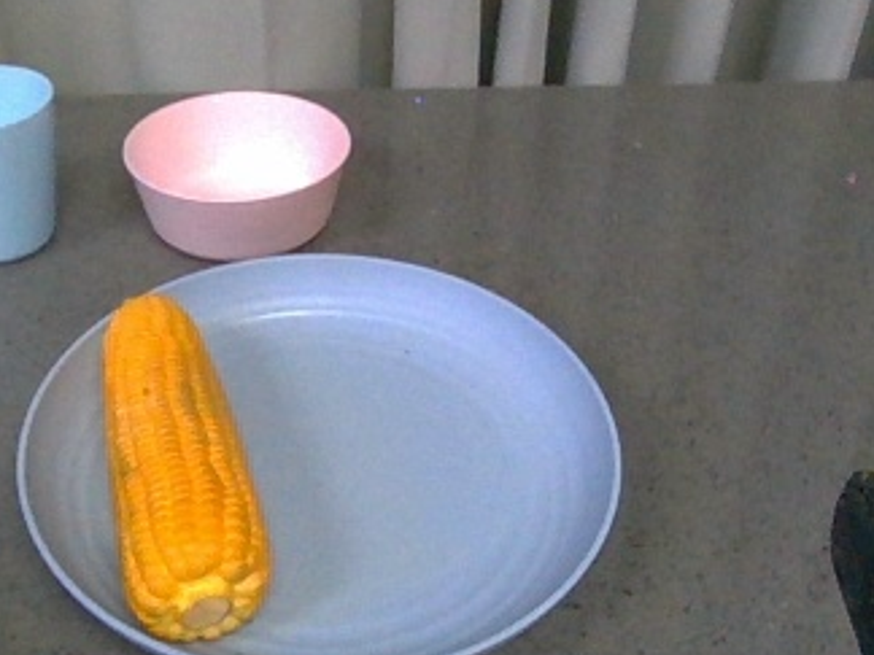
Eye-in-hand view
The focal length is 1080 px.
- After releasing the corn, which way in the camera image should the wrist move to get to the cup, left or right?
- Left.
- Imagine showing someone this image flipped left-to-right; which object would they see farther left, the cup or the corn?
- The corn.
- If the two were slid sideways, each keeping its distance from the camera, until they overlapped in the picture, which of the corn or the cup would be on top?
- The corn.
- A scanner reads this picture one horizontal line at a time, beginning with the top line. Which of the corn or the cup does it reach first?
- The cup.
